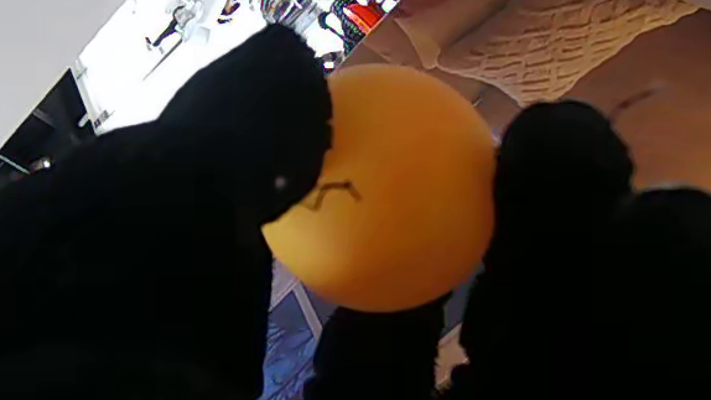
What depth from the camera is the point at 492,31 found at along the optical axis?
84.2 cm

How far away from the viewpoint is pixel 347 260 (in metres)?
0.114

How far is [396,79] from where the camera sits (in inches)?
4.59

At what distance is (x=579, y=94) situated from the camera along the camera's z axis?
689mm

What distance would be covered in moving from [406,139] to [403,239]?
0.64 inches

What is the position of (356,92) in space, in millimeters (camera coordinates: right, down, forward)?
(0, -18, 115)

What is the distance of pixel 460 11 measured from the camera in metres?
0.885

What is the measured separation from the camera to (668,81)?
63.8 cm

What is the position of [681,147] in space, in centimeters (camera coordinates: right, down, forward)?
(26.0, -4.3, 58.3)

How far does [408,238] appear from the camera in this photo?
111 millimetres

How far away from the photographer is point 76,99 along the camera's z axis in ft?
14.408

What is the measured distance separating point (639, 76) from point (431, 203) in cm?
61.3

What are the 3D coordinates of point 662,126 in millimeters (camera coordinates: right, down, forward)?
(256, -63, 609)

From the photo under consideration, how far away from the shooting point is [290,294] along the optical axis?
75.2 centimetres
